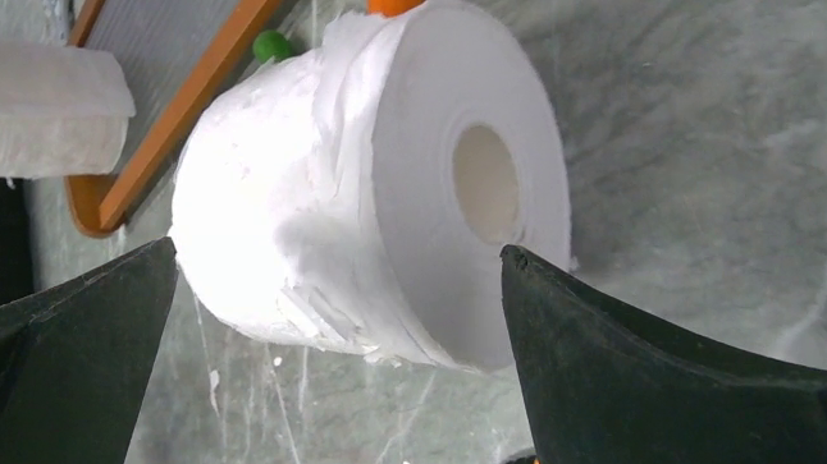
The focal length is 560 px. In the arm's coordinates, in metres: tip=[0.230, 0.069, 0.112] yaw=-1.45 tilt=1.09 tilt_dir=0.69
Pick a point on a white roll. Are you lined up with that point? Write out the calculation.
White roll: pixel (370, 168)
Going straight down, the gripper lands at: (334, 251)
Gap right in the picture ≈ 0.020 m
Gap up in the picture ≈ 0.022 m
Picture right, in the arm's axes = (cos(yaw), sin(yaw)) = (cos(-1.45), sin(-1.45)) = (0.121, -0.993)
Picture up, in the arm's axes = (-sin(yaw), cos(yaw)) = (0.993, 0.121)
Move = gap right × picture right + gap up × picture up = 0.020 × (0.121, -0.993) + 0.022 × (0.993, 0.121) = (0.024, -0.017) m
New position = tip + move = (0.230, 0.069) + (0.024, -0.017) = (0.254, 0.052) m
Distance to move = √(0.024² + (-0.017)²) = 0.029 m
Lined up (within 0.02 m)? 0.029 ≥ 0.02, so no
